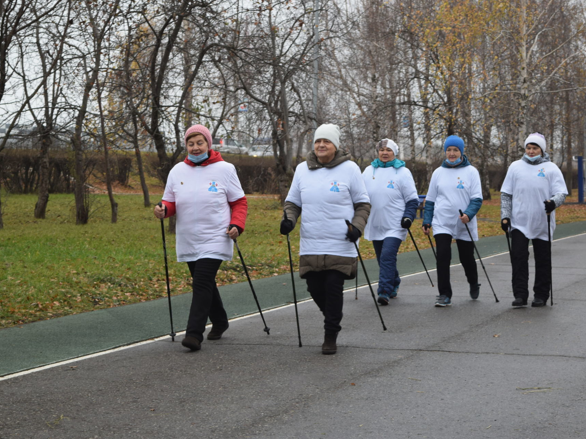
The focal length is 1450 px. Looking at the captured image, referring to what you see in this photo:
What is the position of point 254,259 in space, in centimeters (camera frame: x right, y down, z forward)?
(-67, 70, 2544)

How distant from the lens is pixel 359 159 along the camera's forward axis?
7635 centimetres

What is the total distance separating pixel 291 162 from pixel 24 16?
19900mm

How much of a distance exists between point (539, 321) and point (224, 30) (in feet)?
62.6

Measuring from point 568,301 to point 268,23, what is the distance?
25.4 meters

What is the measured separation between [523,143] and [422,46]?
560 cm

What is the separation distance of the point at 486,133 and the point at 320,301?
5027 centimetres

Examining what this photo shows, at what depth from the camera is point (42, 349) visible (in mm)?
12862

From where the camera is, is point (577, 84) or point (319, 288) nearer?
point (319, 288)

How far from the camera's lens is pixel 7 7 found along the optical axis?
31.6m

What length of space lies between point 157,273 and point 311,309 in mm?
5883

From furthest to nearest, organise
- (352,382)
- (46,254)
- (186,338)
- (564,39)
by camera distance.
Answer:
(564,39) > (46,254) > (186,338) > (352,382)

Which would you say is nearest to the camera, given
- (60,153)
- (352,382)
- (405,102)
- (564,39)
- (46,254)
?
(352,382)

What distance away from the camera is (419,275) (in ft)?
73.9

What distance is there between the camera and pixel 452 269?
23.8 m

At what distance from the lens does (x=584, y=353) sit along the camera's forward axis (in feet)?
38.5

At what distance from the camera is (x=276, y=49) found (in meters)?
44.2

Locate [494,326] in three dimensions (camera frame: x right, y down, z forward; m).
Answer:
(1.97, 1.04, 14.11)

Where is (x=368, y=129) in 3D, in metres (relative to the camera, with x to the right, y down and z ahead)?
(3.07, -3.68, 59.11)

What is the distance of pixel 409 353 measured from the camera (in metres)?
12.0

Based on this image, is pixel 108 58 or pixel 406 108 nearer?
pixel 108 58

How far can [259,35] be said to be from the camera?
1325 inches
